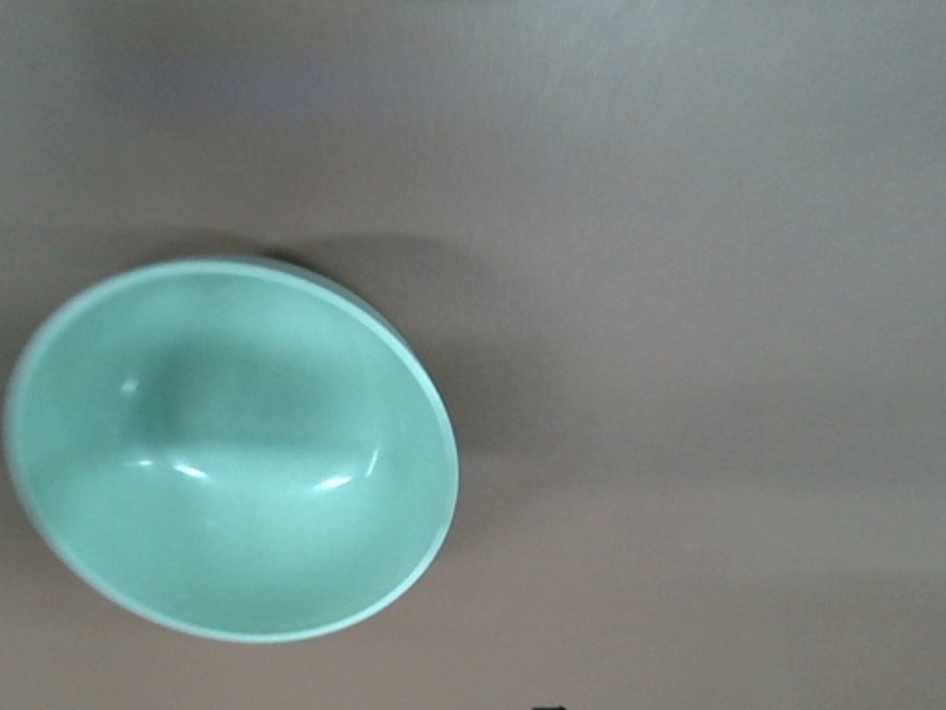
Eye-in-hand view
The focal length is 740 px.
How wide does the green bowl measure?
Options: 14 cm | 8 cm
14 cm
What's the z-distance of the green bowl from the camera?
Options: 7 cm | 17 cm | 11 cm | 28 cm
28 cm
